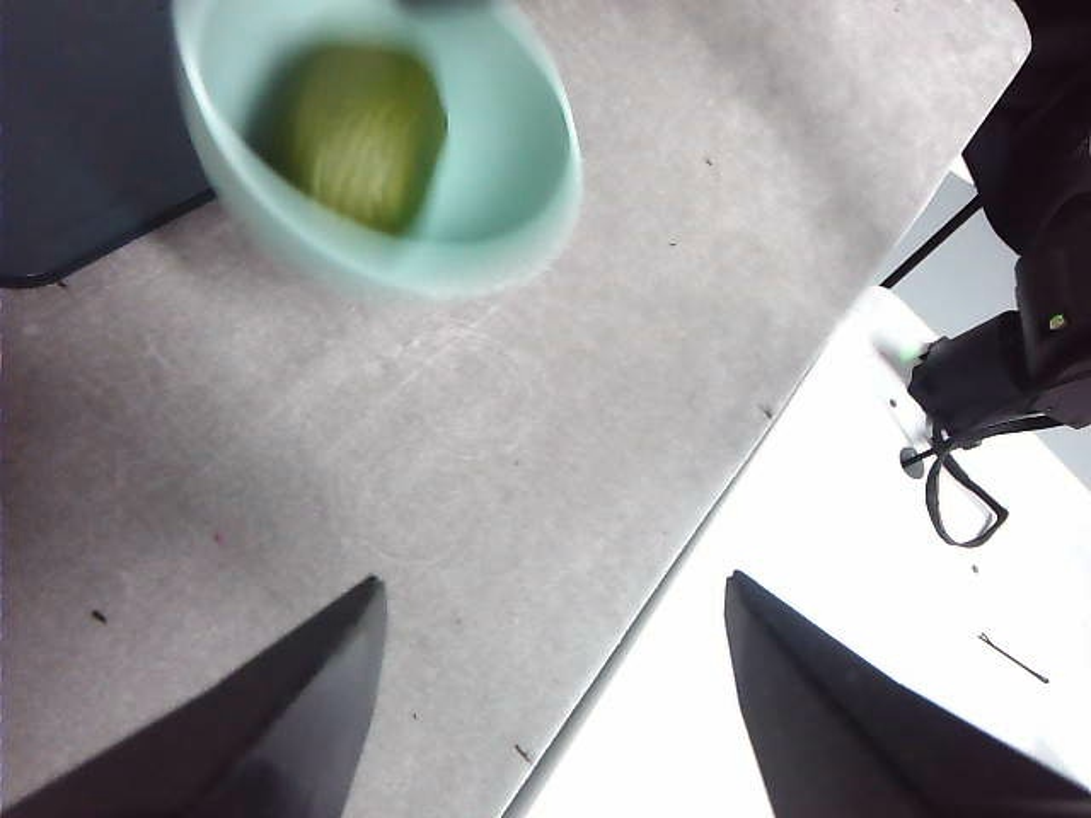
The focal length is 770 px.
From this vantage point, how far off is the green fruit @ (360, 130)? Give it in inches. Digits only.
10.1
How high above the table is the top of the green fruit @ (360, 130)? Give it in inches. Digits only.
3.8
